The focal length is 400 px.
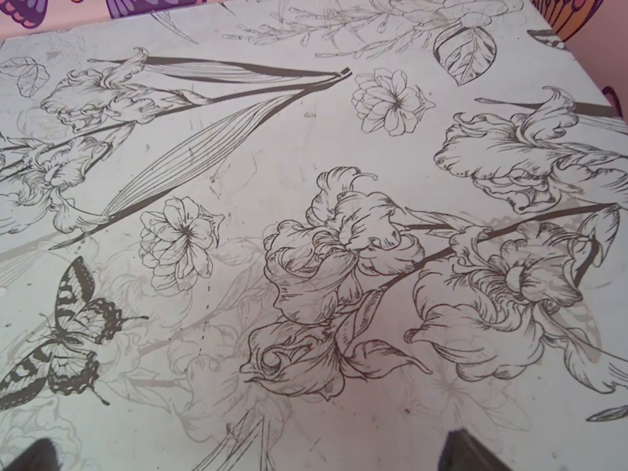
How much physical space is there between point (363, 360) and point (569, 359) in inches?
3.85

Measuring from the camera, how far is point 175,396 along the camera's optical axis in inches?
7.64

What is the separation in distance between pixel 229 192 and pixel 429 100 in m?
0.158

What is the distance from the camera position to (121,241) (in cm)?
23.6

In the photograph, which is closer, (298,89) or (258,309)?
(258,309)

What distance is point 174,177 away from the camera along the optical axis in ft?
0.860

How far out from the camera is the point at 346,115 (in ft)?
0.966

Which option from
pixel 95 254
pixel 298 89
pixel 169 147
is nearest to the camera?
pixel 95 254

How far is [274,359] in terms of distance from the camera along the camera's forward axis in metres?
0.206

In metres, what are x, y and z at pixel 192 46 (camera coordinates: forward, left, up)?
(0.334, 0.108, 0.155)

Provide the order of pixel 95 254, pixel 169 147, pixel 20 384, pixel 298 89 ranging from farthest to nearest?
pixel 298 89, pixel 169 147, pixel 95 254, pixel 20 384

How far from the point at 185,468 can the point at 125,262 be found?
11.5cm

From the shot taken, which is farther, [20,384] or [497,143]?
[497,143]

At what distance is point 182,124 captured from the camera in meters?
0.288

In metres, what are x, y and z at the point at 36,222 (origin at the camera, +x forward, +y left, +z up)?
(0.241, 0.188, 0.008)

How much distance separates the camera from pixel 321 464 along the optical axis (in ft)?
0.606

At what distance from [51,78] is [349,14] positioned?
0.868ft

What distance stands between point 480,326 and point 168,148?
22.3 cm

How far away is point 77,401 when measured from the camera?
0.190 meters

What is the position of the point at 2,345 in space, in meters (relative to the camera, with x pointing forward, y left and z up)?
(0.201, 0.178, -0.059)

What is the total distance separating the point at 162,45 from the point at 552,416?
14.28 inches

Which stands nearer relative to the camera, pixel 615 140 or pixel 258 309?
pixel 258 309

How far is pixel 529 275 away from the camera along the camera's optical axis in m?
0.236
